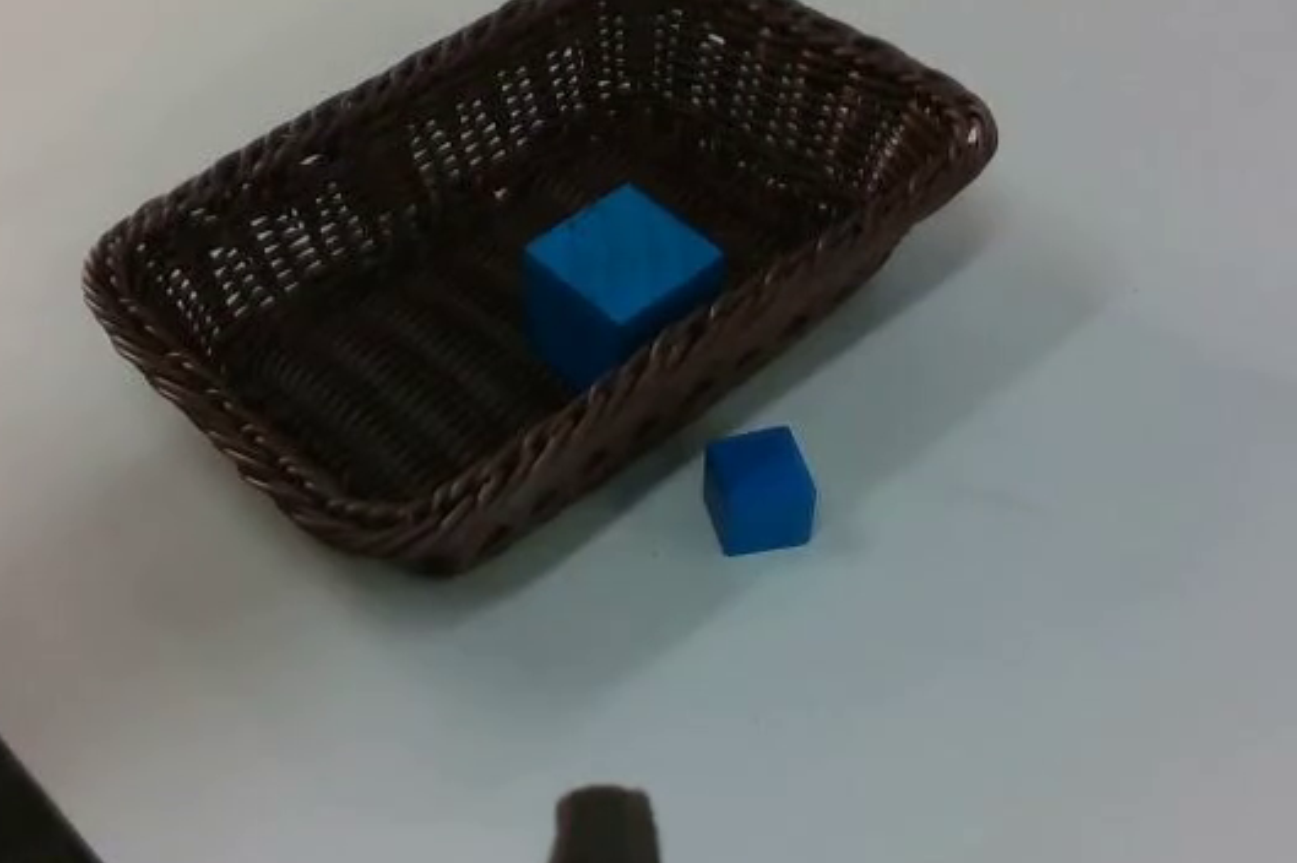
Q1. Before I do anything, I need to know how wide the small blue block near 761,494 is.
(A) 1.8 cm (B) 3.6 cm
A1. B

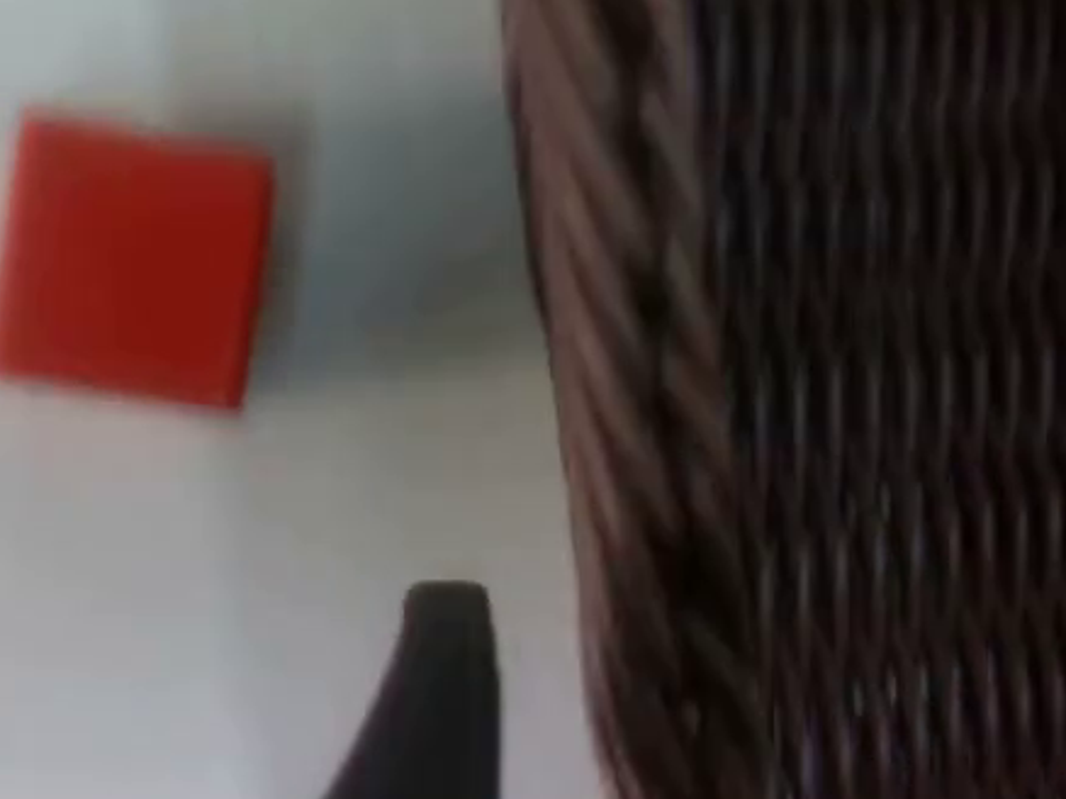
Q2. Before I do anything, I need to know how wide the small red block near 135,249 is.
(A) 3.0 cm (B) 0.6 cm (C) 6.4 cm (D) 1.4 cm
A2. A

